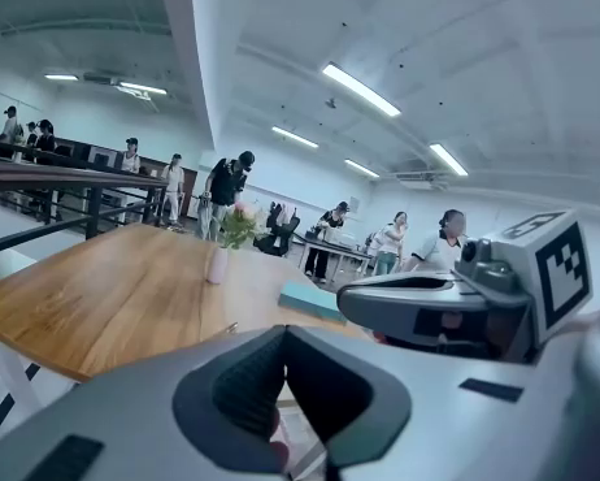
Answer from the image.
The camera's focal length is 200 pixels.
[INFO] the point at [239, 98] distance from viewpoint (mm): 3692
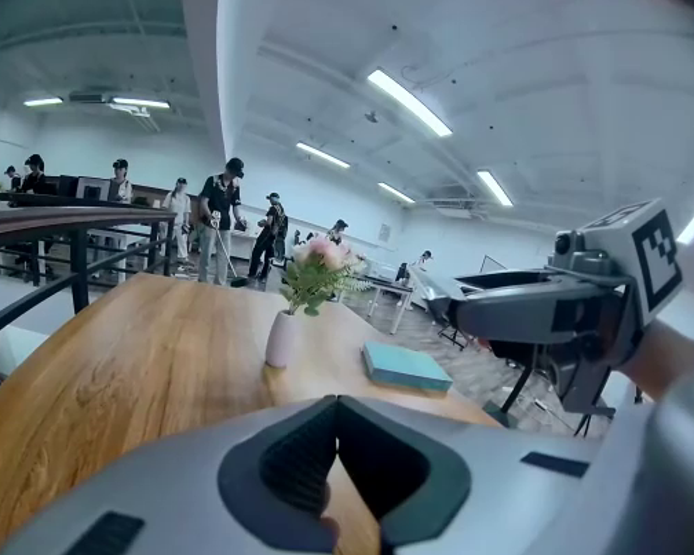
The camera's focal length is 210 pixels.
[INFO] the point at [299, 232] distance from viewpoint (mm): 5125
